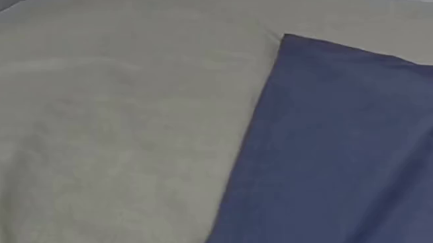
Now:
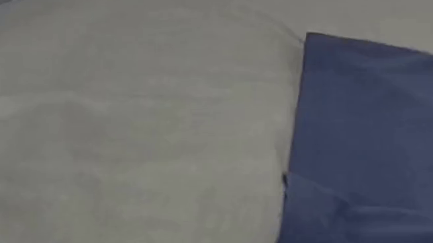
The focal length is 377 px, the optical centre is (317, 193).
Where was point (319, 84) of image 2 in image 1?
[286, 64]
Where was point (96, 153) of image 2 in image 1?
[131, 92]
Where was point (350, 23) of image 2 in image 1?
[320, 31]
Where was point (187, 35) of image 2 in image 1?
[197, 30]
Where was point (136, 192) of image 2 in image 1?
[157, 112]
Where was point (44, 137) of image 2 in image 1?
[90, 82]
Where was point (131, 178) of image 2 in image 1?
[154, 105]
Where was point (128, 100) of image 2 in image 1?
[153, 66]
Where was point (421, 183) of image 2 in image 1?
[340, 119]
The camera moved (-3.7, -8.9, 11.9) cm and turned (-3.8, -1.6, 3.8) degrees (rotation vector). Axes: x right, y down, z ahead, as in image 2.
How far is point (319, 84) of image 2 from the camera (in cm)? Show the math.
Match in image 1: (286, 64)
Lens distortion: too large to triangulate
Estimated depth ≈ 30.2 cm
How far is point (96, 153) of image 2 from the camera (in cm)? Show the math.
Match in image 1: (131, 92)
Lens distortion: too large to triangulate
Estimated depth ≈ 23.8 cm
